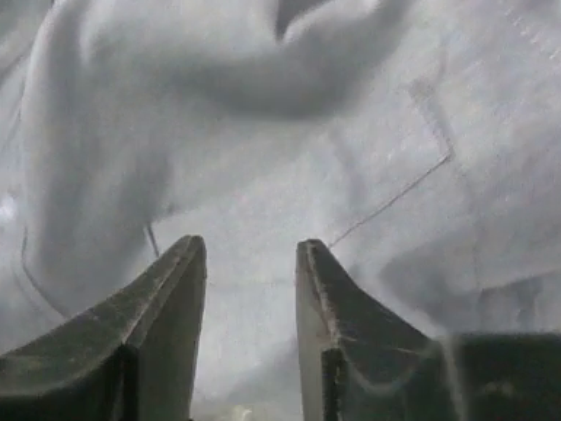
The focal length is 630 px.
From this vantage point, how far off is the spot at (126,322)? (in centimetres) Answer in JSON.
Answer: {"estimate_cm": 9.1}
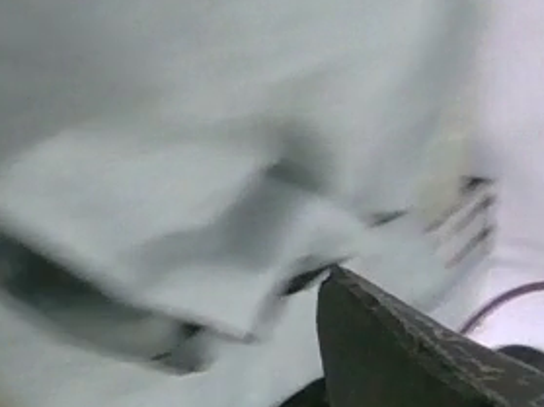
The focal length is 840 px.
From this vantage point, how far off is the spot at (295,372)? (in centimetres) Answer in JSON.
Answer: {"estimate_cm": 46.9}
